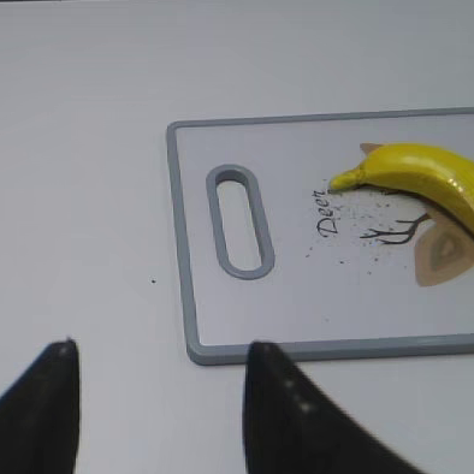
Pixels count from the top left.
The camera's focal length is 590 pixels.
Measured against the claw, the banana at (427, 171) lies right.
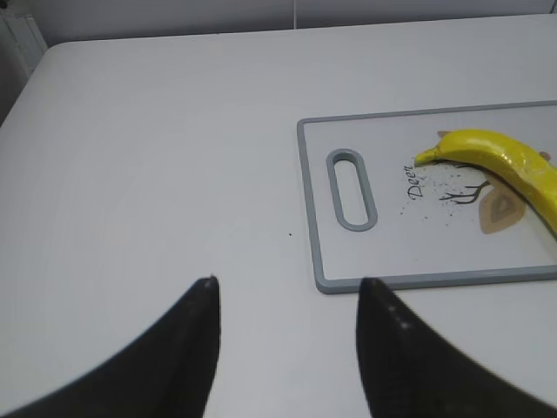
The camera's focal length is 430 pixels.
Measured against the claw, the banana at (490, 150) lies right.
